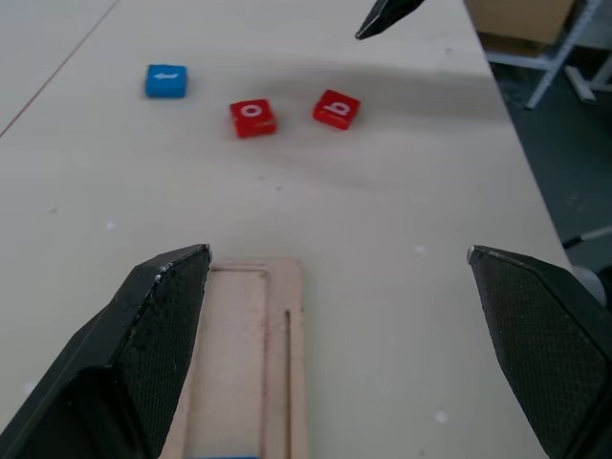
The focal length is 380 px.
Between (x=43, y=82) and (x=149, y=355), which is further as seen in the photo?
(x=43, y=82)

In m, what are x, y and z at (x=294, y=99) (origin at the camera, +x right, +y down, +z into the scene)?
(-0.009, -0.106, 0.306)

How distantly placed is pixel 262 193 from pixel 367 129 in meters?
0.104

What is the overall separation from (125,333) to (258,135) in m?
0.235

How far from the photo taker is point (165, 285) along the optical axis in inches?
2.95

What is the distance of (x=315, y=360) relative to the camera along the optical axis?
18.8cm

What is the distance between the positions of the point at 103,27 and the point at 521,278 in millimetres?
408

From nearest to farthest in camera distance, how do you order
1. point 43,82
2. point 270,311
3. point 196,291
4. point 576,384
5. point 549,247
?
point 576,384
point 196,291
point 270,311
point 549,247
point 43,82

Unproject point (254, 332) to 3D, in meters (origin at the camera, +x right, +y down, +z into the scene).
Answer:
(-0.026, 0.052, 0.191)

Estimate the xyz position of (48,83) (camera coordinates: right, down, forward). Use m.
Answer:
(-0.204, -0.117, 0.295)

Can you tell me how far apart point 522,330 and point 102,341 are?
8.0 centimetres

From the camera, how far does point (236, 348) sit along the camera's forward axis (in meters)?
0.185

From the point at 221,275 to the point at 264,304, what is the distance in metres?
0.030

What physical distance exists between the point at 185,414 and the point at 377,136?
0.227 metres

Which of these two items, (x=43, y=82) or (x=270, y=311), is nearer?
(x=270, y=311)

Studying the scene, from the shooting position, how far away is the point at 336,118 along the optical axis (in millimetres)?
289

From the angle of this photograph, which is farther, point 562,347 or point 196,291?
point 196,291

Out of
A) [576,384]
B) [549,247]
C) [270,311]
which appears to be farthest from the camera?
[549,247]

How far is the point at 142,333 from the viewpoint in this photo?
6.5cm

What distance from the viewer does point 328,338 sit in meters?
0.196

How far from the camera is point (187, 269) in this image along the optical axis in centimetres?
8.7

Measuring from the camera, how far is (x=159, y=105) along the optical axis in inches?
11.42

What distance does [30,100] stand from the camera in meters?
0.281
